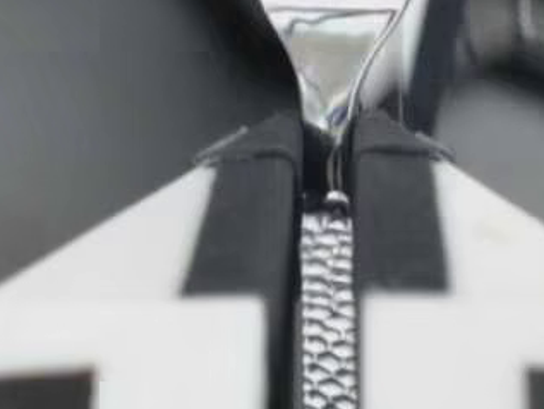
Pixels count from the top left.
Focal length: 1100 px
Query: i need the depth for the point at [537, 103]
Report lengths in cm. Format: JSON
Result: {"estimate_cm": 59.5}
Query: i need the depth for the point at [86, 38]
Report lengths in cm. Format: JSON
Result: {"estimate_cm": 51.7}
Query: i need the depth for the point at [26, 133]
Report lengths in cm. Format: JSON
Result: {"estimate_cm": 48.5}
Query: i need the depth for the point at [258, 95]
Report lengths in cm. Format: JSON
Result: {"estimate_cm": 53.5}
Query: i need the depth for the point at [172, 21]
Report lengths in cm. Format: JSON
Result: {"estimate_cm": 53.8}
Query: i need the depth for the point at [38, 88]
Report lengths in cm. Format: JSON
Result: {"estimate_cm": 49.7}
